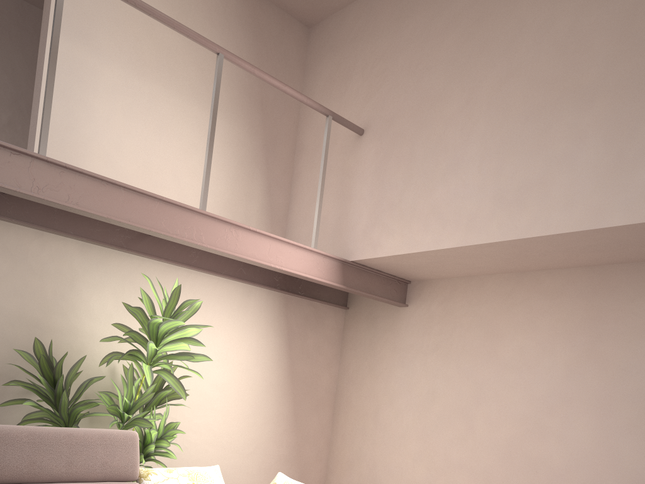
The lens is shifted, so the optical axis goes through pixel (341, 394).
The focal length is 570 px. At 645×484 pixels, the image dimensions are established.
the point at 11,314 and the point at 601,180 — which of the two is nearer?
the point at 601,180

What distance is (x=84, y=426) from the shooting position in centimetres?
367

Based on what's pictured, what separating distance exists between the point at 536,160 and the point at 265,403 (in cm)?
264

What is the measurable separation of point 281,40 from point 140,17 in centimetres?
120

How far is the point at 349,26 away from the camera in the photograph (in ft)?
14.4

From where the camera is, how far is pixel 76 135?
11.8 feet

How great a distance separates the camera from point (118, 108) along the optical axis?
3.76m

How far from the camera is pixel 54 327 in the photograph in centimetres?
350

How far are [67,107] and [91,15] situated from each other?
0.62 meters

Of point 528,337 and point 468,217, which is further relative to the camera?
point 528,337

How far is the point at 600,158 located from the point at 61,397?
3.05 m

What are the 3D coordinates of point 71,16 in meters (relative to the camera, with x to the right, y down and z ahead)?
(-1.67, -2.33, 3.52)

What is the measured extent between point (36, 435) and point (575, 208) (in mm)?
2882

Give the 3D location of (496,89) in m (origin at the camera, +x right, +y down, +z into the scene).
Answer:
(0.91, -1.80, 3.37)

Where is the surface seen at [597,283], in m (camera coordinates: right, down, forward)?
(1.58, -0.69, 3.52)

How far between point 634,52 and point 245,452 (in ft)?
11.6

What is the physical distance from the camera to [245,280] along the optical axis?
4395 millimetres

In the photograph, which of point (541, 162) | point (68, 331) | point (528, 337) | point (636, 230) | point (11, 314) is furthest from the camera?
point (528, 337)

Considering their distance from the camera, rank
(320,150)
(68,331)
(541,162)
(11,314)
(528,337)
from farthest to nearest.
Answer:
(320,150), (528,337), (68,331), (11,314), (541,162)

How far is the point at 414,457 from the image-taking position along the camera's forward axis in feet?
14.6

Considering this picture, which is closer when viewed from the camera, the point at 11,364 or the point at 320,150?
the point at 11,364

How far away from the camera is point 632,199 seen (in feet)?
9.02

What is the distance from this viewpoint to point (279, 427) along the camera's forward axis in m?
4.75
